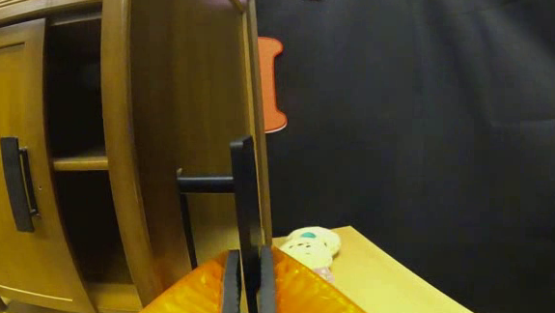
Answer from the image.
**Question:** How far is the spot at (451, 193) to the spot at (500, 99)?
[A] 0.401m [B] 0.236m
**Answer:** [A]

**Question:** Pick the farther one: the spot at (419, 86) or the spot at (500, 99).
[A] the spot at (500, 99) [B] the spot at (419, 86)
**Answer:** [B]

**Question:** depth from camera for the spot at (308, 75)
[A] 1.014m [B] 1.762m
**Answer:** [A]

**Question:** Give the 3D distance separating the spot at (419, 86) and the spot at (326, 109).
[A] 0.387m [B] 0.198m
**Answer:** [A]

**Question:** Could you estimate how far the spot at (210, 274) is from the camera?
[A] 0.114m [B] 0.075m [C] 0.049m [D] 0.174m
**Answer:** [A]

